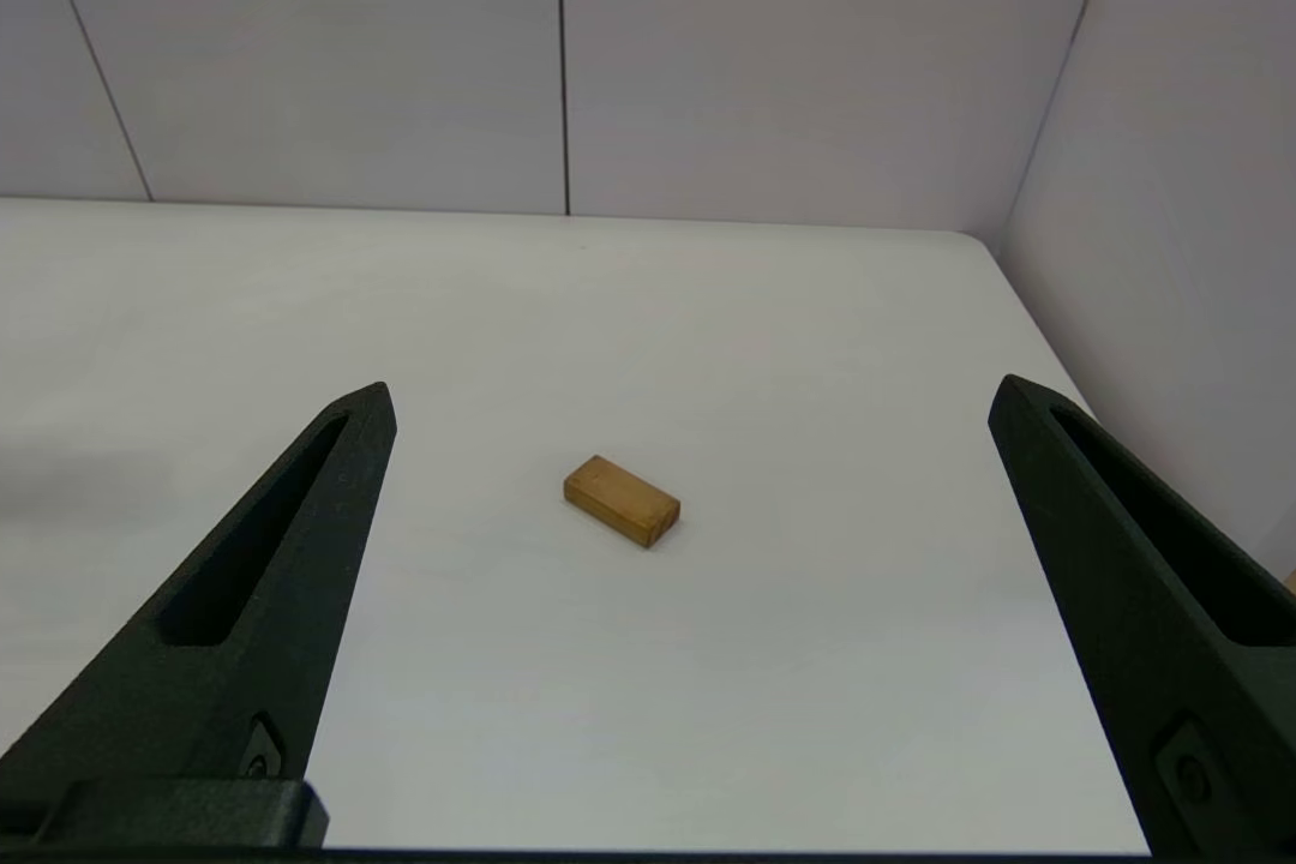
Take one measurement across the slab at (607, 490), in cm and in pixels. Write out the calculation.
Actual size ≈ 6.4 cm
Edge pixels: (574, 470), (669, 529)
Size in pixels = √((669 − 574)² + (529 − 470)²) = 112 px
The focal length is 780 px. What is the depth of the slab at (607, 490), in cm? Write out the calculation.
Depth = focal length × actual size / size in pixels = 780 × 6.4 / 112 = 44.6 cm
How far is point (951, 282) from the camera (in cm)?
64.6
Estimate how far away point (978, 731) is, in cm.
33.6
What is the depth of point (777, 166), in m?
0.667
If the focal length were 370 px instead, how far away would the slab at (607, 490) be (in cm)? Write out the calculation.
Depth = focal length × actual size / size in pixels = 370 × 6.4 / 112 = 21.1 cm
